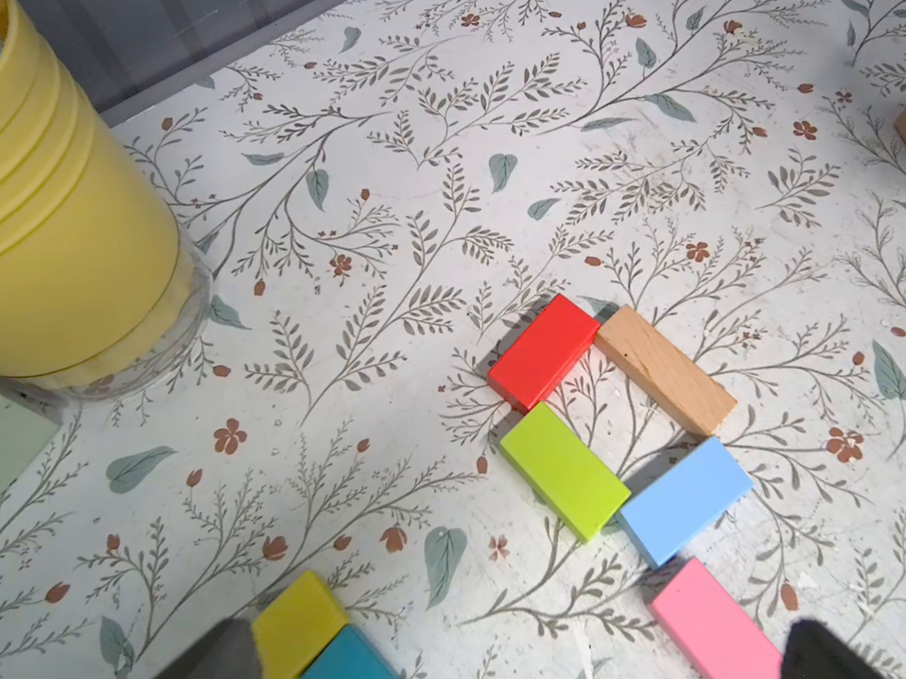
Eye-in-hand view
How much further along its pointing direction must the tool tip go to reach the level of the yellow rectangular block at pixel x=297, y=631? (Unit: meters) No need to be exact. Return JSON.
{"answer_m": 0.09}

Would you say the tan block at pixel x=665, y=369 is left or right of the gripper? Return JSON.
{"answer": "right"}

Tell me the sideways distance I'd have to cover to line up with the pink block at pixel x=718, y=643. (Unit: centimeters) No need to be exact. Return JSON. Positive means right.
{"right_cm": 8}

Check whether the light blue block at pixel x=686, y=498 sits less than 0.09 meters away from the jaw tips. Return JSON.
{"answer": false}

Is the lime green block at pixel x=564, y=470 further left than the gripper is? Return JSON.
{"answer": false}

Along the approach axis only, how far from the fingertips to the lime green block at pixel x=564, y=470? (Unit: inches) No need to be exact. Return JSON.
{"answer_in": 6}

